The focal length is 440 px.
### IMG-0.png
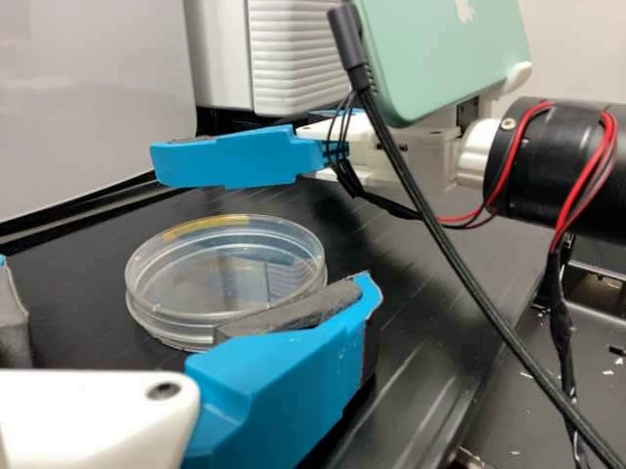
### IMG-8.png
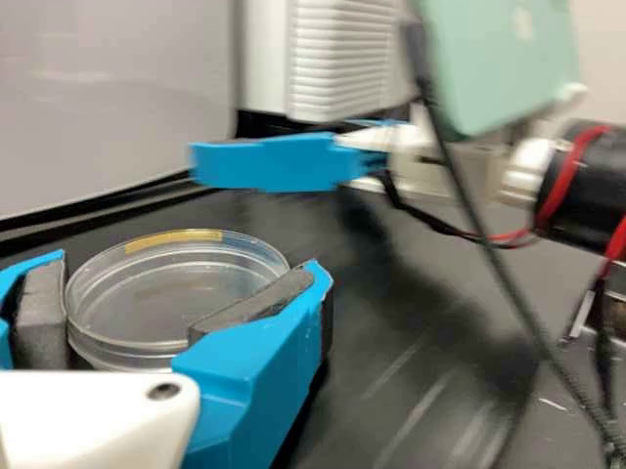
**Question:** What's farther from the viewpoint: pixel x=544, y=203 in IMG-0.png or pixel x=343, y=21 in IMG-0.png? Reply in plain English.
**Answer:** Pixel x=544, y=203 in IMG-0.png is deeper.

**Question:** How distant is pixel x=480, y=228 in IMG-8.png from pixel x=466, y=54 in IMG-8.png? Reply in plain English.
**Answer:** 5.8 cm

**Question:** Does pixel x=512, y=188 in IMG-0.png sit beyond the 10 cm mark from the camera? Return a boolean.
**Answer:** true

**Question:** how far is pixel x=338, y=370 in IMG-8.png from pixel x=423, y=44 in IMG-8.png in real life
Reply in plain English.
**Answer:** Best guess: 11.9 cm.

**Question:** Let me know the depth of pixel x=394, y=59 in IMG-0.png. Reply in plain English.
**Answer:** It's about 14.3 cm away.

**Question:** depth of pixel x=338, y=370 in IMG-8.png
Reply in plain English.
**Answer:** Maybe 17.2 cm.

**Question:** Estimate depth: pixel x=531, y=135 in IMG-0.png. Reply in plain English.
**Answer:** Close to 17.4 cm.

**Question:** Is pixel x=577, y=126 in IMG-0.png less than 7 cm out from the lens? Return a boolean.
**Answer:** false

